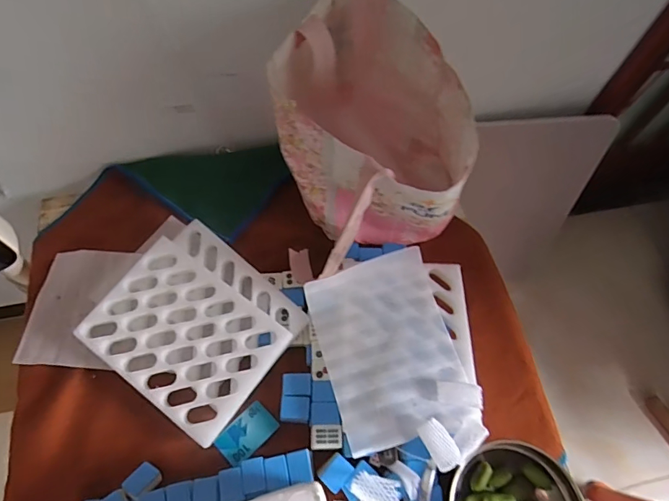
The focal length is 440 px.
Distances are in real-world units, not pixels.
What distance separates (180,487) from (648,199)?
4.525 feet

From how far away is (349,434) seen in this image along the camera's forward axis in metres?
0.606

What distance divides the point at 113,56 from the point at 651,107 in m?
1.157

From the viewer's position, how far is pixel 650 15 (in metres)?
0.715

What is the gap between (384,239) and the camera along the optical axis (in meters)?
0.789

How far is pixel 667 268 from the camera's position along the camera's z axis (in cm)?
138.2

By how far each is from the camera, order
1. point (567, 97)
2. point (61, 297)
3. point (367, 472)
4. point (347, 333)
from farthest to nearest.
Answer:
point (567, 97), point (61, 297), point (347, 333), point (367, 472)

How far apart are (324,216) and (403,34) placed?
0.995ft

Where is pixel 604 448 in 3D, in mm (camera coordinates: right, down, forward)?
(848, 623, 1376)

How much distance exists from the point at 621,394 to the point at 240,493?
1.246 meters

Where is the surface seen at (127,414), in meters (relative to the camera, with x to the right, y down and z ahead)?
(-0.320, 0.254, 0.679)

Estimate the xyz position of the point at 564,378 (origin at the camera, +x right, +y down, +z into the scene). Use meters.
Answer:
(0.757, 0.423, 1.444)

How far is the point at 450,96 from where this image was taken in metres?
0.575

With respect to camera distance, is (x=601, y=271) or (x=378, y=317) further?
(x=601, y=271)

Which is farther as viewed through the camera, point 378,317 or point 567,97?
point 567,97

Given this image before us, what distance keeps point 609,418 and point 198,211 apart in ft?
4.502

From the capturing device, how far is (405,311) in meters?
0.694

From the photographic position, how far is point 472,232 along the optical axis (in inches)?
31.99

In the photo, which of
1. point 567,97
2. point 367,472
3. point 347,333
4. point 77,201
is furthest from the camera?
point 567,97

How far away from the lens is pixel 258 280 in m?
0.719

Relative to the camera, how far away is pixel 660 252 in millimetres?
1372

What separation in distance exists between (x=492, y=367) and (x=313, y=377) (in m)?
0.311
